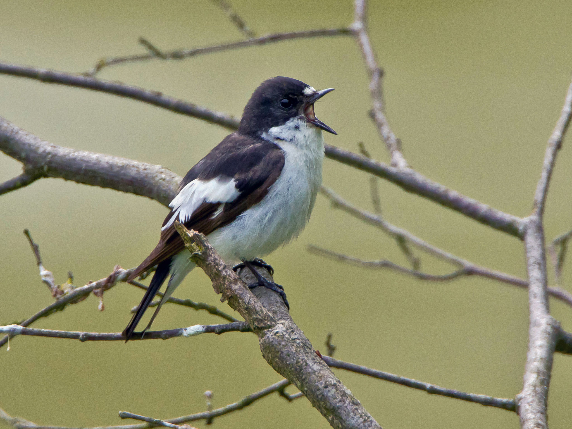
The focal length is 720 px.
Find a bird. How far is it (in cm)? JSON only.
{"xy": [246, 190], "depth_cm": 29.4}
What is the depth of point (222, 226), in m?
0.297
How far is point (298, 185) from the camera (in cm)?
29.7
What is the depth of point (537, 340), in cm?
24.7
